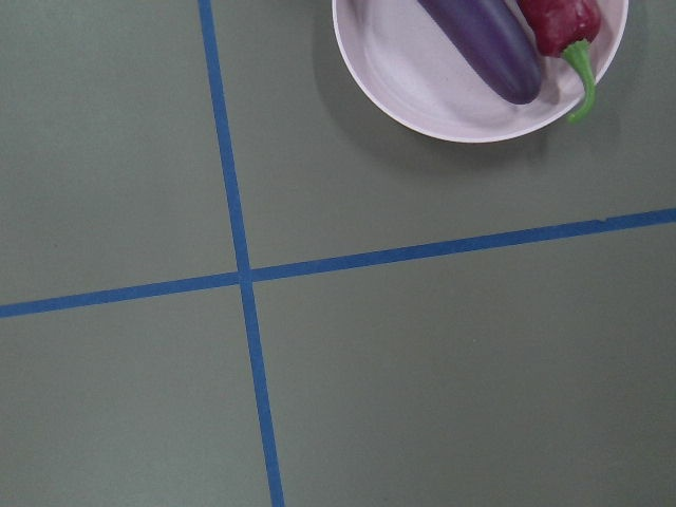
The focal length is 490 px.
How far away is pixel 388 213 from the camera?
1.215 ft

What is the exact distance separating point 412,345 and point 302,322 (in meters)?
0.09

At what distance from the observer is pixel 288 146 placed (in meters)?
0.38

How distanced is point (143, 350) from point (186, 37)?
0.25m

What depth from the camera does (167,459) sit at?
39.0 centimetres

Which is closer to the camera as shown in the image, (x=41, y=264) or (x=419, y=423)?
(x=419, y=423)

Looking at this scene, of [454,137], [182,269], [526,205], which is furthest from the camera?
[182,269]

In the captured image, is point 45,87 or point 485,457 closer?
point 485,457

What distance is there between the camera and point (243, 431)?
384 millimetres

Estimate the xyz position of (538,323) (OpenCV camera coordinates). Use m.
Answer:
(0.147, 0.050, 0.361)

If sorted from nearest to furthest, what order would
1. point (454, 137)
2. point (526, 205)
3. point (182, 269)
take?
point (454, 137)
point (526, 205)
point (182, 269)

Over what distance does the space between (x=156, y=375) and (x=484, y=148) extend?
0.31 metres

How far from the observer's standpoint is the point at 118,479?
0.40 m

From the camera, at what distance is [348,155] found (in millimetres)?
372

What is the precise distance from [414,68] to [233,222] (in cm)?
17.9

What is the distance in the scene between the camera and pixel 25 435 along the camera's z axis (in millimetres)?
402

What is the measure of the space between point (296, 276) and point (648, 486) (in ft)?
0.99

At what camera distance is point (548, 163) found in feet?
1.18

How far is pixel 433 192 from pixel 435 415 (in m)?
0.17

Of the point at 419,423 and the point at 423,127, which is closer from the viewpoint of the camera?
the point at 423,127

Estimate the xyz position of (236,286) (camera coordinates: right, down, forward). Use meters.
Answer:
(-0.080, 0.024, 0.383)

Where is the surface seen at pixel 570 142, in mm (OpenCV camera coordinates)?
(170, -83, 357)

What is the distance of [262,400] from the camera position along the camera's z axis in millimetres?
382
